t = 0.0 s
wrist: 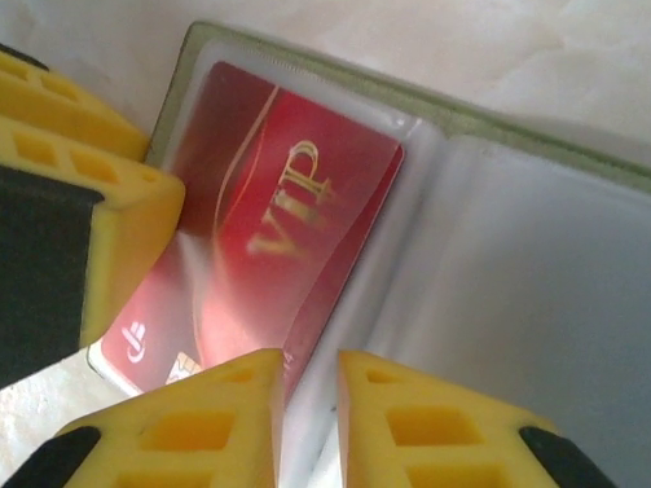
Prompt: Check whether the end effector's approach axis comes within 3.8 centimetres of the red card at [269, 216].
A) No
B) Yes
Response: B

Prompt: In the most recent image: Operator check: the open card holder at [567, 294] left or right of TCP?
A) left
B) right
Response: B

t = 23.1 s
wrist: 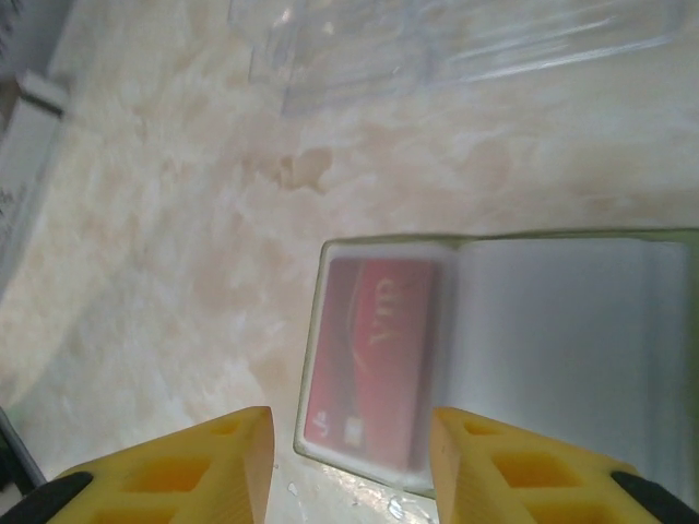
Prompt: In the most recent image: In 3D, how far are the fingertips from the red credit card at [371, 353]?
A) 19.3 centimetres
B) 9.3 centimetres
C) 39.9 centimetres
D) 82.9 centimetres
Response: B

